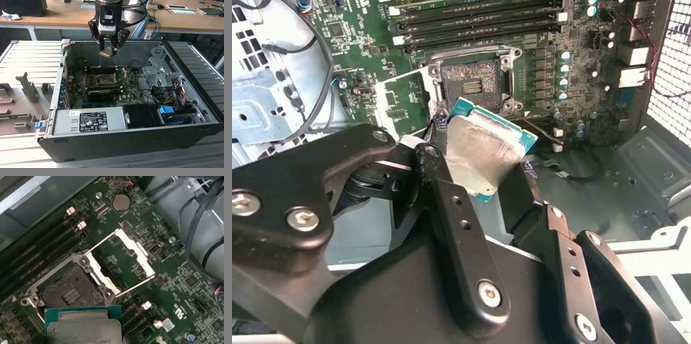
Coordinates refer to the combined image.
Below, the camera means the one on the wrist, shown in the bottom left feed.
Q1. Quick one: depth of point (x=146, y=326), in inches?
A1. 12.6 inches

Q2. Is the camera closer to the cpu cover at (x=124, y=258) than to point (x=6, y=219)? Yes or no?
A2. no

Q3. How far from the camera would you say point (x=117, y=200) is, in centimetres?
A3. 32.2 centimetres

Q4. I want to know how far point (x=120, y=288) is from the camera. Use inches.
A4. 12.8 inches

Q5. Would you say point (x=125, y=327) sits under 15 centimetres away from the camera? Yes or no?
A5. no

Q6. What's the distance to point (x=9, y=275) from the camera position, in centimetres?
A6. 30.9 centimetres

